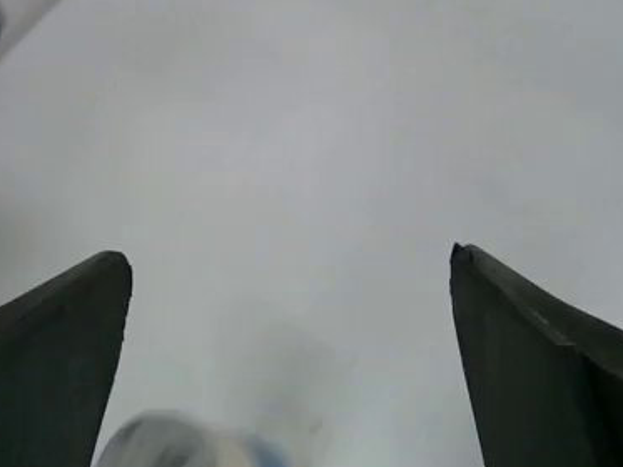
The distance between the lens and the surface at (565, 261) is 0.422 m.
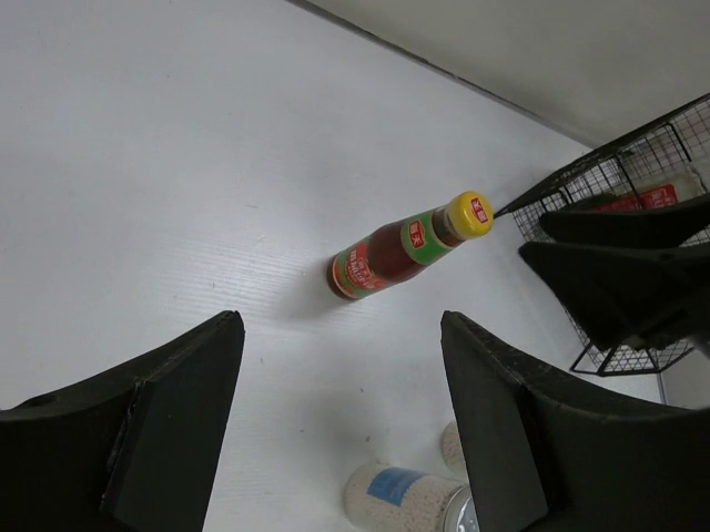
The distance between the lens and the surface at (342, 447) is 0.411 m.
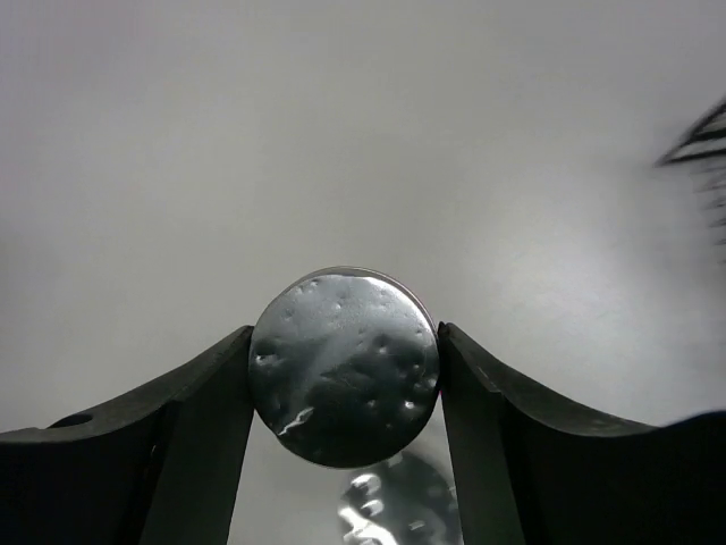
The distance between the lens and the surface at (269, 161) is 0.384 m.
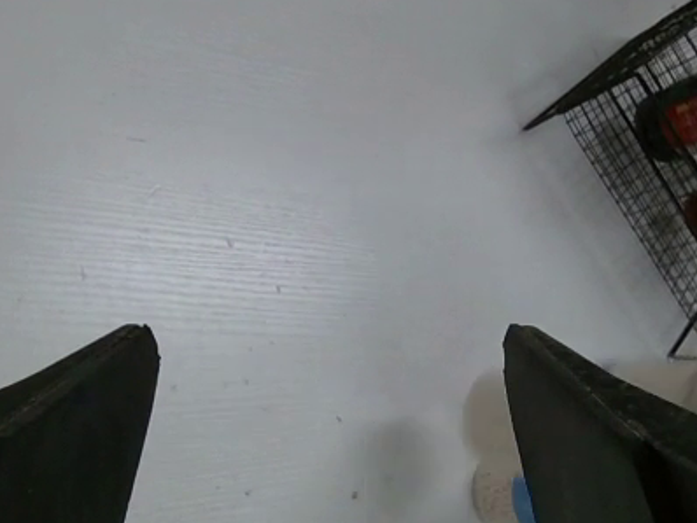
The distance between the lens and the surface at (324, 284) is 0.450 m.
